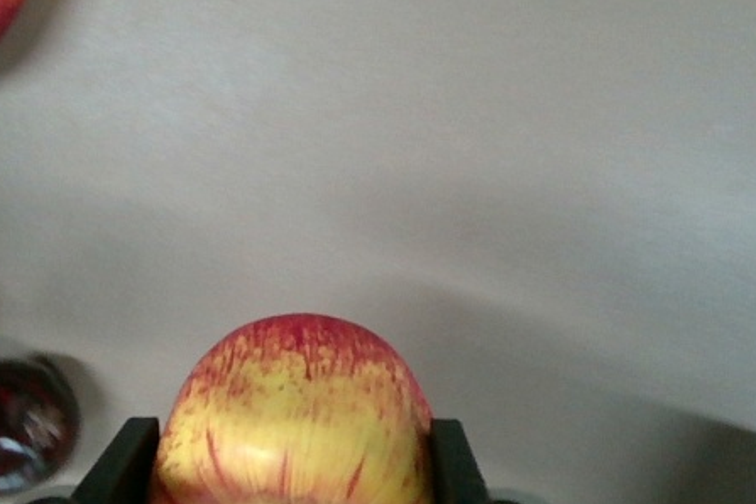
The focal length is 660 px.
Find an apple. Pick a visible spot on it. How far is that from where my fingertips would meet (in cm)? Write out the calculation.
Where the fingertips would meet: pixel (292, 469), depth ~ 16.4 cm
Apple: pixel (291, 484), depth ~ 13.2 cm
Ahead = object depth - fingertip depth = 13.2 - 16.4 = -3.2 cm
Right of the fingertips ~ 0.2 cm
Down from the fingertips ~ -0.9 cm
Distance = sqrt(ahead**2 + right**2 + down**2) = sqrt((-3.2)**2 + 0.2**2 + (-0.9)**2) = 3.3 cm
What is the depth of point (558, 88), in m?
0.297
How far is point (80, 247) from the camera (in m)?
0.316
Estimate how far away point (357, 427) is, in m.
0.135
